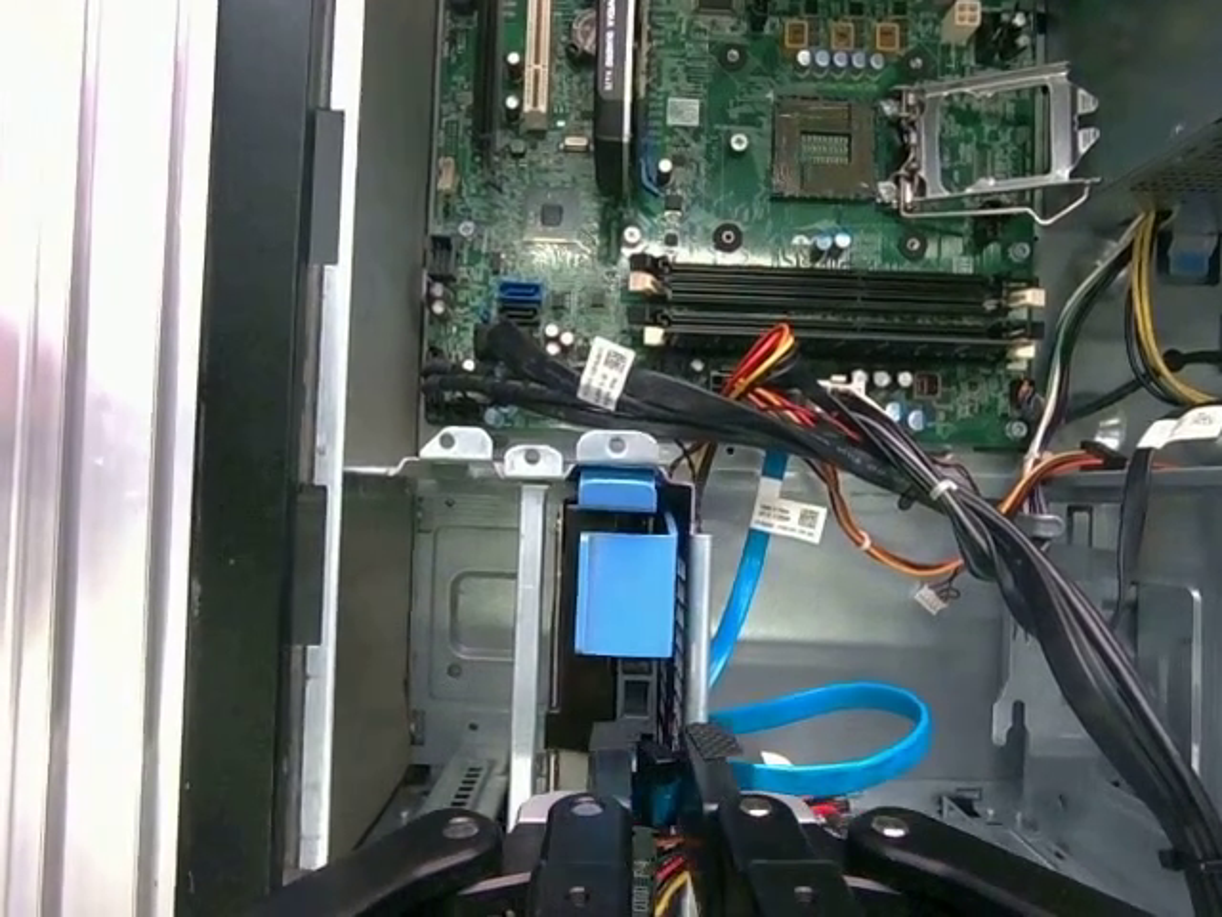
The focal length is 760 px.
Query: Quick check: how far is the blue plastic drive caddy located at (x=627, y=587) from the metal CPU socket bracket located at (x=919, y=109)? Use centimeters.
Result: 24.9 cm
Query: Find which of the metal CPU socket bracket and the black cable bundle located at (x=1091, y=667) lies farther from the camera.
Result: the metal CPU socket bracket
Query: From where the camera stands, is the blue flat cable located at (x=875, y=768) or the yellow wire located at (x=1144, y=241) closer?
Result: the blue flat cable
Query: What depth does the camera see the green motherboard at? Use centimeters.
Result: 30.6 cm
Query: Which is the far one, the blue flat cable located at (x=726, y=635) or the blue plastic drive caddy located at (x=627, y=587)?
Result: the blue flat cable
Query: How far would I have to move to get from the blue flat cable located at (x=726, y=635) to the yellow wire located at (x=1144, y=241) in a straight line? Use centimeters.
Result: 22.2 cm
